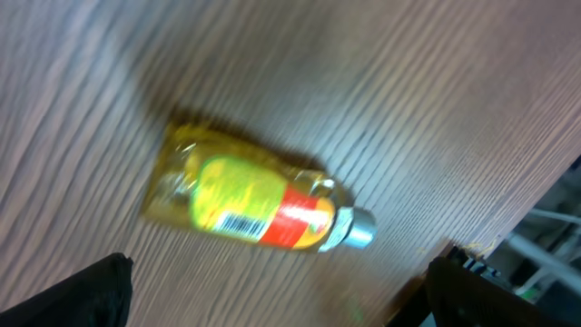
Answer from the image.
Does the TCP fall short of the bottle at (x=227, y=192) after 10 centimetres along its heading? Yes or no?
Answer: no
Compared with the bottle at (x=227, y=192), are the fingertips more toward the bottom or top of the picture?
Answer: bottom
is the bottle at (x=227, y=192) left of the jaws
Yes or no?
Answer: yes
